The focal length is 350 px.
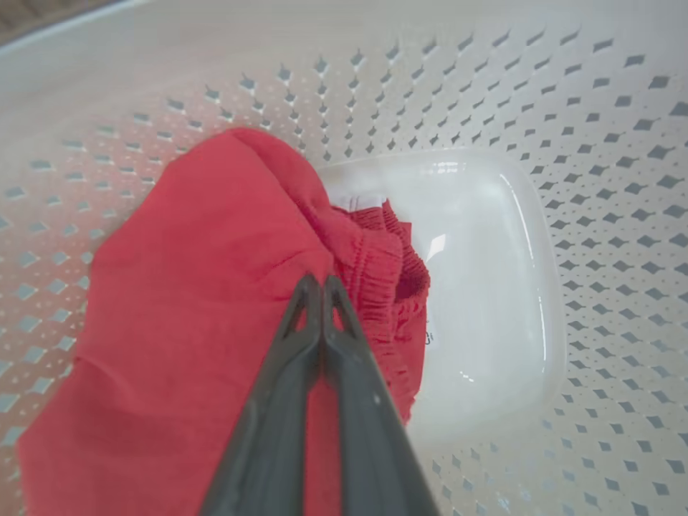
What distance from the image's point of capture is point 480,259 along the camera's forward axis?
0.26m

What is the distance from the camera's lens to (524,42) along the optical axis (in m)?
0.15

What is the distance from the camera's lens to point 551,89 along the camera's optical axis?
0.588 feet

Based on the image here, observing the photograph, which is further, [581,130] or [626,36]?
[581,130]

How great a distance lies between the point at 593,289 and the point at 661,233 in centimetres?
5.0

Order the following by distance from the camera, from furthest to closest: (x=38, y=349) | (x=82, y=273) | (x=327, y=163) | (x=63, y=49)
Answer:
1. (x=327, y=163)
2. (x=82, y=273)
3. (x=38, y=349)
4. (x=63, y=49)

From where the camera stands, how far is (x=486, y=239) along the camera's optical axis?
25.6cm

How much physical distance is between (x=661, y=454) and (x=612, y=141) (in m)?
0.15

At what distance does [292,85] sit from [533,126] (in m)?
0.14

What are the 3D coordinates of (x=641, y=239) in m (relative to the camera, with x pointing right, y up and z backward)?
(0.145, 0.009, -0.176)

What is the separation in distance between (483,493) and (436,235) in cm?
15.9

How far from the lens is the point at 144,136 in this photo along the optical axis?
14.4cm

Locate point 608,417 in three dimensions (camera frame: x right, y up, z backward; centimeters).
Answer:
(14.0, -8.4, -18.5)

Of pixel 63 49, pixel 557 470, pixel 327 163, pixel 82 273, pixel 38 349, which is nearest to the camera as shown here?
pixel 63 49

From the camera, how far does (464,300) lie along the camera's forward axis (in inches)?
10.26

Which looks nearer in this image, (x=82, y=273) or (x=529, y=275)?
(x=82, y=273)

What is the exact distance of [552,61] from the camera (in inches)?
6.44

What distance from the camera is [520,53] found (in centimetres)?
16.1

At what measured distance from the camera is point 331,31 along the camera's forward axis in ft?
0.42

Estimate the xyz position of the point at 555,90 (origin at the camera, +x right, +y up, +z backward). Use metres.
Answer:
(0.104, 0.083, -0.179)

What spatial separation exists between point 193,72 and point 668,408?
0.824 feet

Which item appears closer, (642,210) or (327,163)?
(642,210)

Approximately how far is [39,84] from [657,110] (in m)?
0.23
